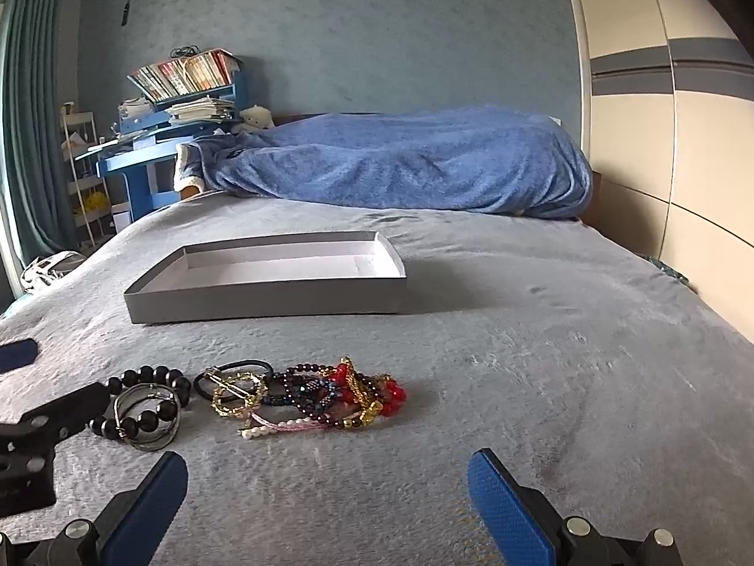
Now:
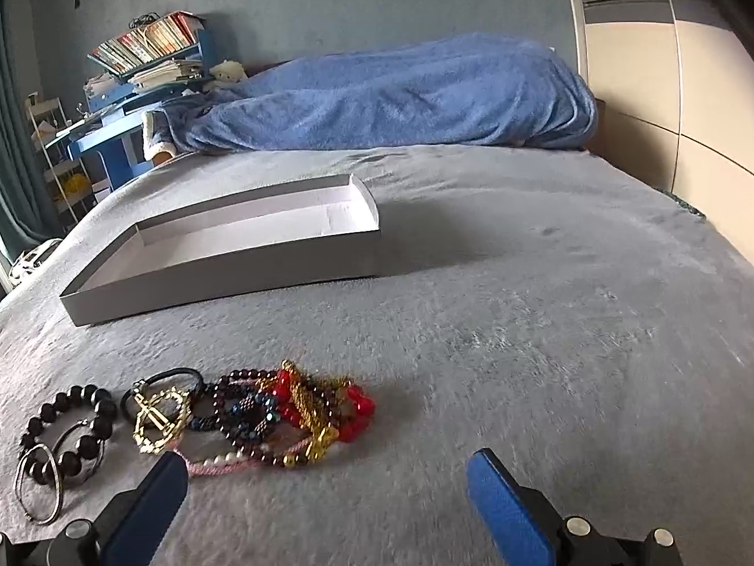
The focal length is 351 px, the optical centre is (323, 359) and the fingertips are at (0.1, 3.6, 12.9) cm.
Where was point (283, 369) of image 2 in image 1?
[342, 363]
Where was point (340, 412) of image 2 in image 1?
[382, 395]
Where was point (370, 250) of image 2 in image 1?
[396, 293]
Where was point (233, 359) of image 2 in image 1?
[292, 360]
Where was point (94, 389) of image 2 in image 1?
[166, 370]
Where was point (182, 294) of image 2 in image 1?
[233, 310]
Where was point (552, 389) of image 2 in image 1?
[530, 394]
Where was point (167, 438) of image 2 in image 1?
[246, 405]
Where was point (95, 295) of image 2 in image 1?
[157, 298]
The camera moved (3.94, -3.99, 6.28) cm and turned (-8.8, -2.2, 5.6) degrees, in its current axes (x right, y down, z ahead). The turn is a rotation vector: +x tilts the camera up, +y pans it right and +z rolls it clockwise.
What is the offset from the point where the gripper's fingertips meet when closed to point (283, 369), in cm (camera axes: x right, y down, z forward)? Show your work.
Same point in image 1: (342, 363)
Lens distortion: small
Without the rotation = (342, 363) rotated by (8.8, 2.2, -5.6) degrees = (353, 306)
Parallax in x = 353 - 283 = 70 px
Pixels from centre = 353 - 323 = 30 px
Depth = (focal length · move right - pixels from centre · move ahead) / parallax = (351 · 3.94 - 30 · 6.28) / 70 = (1382.94 - 188.4) / 70 = 1194.54 / 70 = 17.1 cm
Right of the camera = (x - centre x) · depth / focal length = (283 - 323) · 17.1 / 351 = -1.9 cm
Down from the camera = (y - centre y) · depth / focal length = (369 - 359) · 17.1 / 351 = 0.5 cm
From the fingertips = (right, down, depth) - fingertips = (-1.9, 0.5, 17.1) - (0.1, 3.6, 12.9) = (-2.0, -3.1, 4.2) cm
Between the fingers? no
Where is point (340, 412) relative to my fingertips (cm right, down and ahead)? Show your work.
Same point in image 1: (382, 395)
Lens distortion: small
Without the rotation = (382, 395) rotated by (8.8, 2.2, -5.6) degrees = (396, 334)
Parallax in y = 334 - 412 = -78 px
Pixels from centre = 334 - 359 = -25 px
Depth = (focal length · move down - pixels from centre · move ahead) / parallax = (351 · (-3.99) - (-25) · 6.28) / (-78) = (-1400.49 - (-157)) / (-78) = -1243.49 / (-78) = 15.9 cm
Right of the camera = (x - centre x) · depth / focal length = (340 - 323) · 15.9 / 351 = 0.8 cm
Down from the camera = (y - centre y) · depth / focal length = (412 - 359) · 15.9 / 351 = 2.4 cm
From the fingertips = (right, down, depth) - fingertips = (0.8, 2.4, 15.9) - (0.1, 3.6, 12.9) = (0.7, -1.2, 3.0) cm
Between the fingers? no
